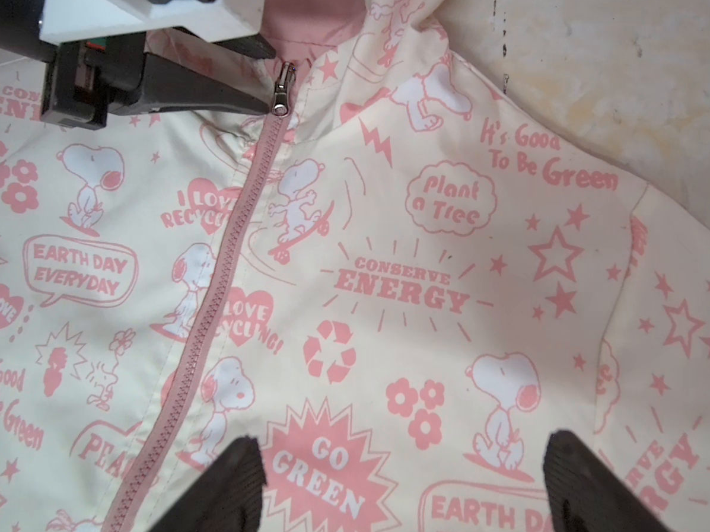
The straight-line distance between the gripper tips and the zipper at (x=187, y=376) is 17 cm.
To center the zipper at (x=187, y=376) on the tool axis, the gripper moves 11 cm left and 7 cm down.
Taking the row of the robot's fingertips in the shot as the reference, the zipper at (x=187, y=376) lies above it.
